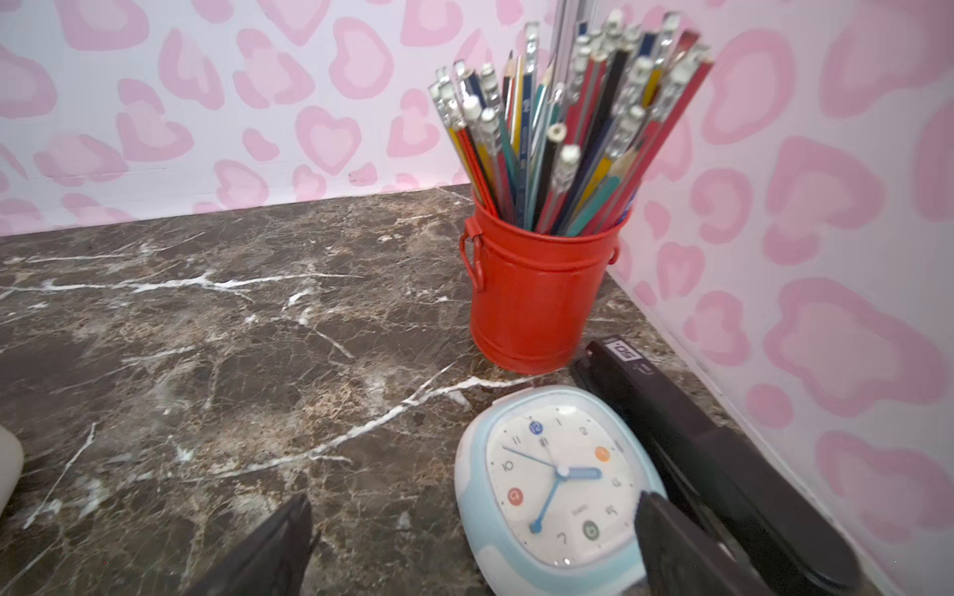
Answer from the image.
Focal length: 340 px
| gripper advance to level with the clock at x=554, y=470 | 2.1 inches. |
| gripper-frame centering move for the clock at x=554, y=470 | 1.6 inches right; 2.4 inches down. |
